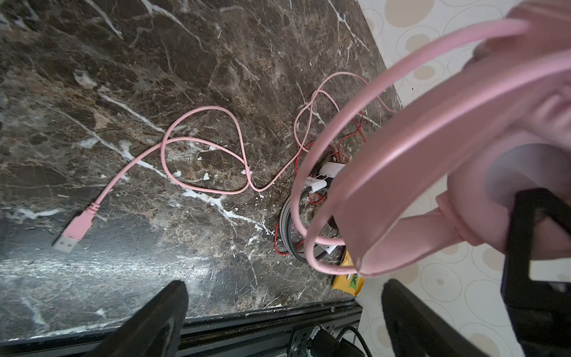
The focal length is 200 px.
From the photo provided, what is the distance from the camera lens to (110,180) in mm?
214

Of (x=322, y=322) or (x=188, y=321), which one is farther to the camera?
(x=322, y=322)

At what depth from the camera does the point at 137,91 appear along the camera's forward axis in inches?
8.72

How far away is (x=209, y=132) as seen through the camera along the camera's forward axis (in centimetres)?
28.2

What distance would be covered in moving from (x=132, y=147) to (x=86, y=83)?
65 mm

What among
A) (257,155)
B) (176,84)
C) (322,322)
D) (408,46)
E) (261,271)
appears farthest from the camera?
(408,46)

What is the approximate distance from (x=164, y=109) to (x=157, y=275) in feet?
0.64

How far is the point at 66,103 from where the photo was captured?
187 mm

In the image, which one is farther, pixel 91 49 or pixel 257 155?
pixel 257 155

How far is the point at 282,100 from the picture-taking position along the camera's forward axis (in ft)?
1.20

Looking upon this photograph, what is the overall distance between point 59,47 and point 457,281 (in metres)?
0.95

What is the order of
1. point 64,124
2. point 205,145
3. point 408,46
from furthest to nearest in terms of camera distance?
point 408,46
point 205,145
point 64,124

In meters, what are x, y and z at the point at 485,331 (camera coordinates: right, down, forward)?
(0.570, 0.401, 0.561)

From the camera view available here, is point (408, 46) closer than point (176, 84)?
No

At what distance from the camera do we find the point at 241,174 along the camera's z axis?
32.4cm

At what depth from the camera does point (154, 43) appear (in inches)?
8.94

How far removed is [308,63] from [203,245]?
36.9 cm

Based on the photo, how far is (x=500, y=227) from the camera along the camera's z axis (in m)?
0.15

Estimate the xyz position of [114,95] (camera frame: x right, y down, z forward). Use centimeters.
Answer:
(-17.6, -8.2, 20.9)

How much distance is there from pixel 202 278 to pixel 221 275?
0.102 ft

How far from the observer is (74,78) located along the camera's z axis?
188 mm

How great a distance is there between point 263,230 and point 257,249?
0.109ft

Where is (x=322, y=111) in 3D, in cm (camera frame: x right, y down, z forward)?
(9.0, -14.2, 45.0)
